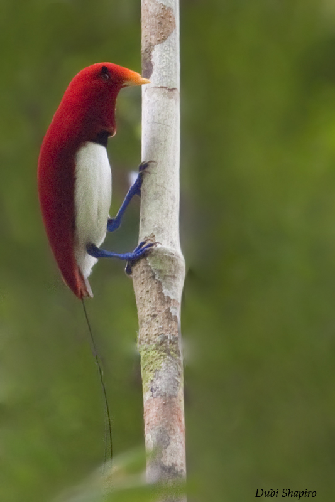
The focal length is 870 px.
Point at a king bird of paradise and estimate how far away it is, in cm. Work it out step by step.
Location: (85, 182)
Edges: (91, 66), (110, 445)
Size in pixels = sqrt((110 - 91)^2 + (445 - 66)^2) = 379 px
Real size: about 25.5 cm
Depth = focal length * real size / size in pixels = 870 * 25.5 / 379 = 58.5 cm
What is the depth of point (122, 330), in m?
0.572
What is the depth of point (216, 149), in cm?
70.8
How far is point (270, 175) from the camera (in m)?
0.692
